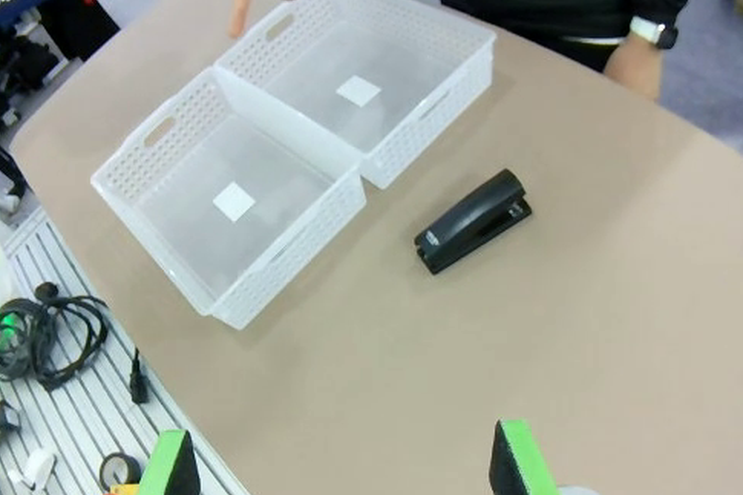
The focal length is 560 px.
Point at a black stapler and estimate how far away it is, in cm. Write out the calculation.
Pixel: (494, 207)
Opposite edges: (421, 259), (522, 187)
Size in the image = sqrt((522 - 421)^2 + (259 - 187)^2) = 124 px
Actual size: about 11.6 cm
Distance = focal length * actual size / size in the image = 560 * 11.6 / 124 = 52.4 cm
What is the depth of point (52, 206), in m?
0.77
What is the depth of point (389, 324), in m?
0.52
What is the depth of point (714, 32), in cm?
160.0
